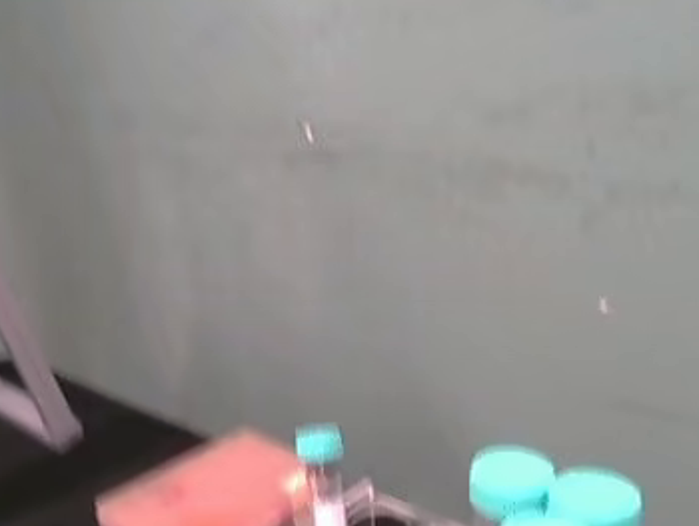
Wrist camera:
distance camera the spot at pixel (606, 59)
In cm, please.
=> 62.3
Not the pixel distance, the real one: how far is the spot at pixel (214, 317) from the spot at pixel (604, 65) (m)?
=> 0.604
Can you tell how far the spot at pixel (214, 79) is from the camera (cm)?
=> 91.5
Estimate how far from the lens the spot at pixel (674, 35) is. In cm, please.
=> 58.9
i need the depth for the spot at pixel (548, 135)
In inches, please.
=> 26.3
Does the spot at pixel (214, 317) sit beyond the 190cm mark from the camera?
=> No.
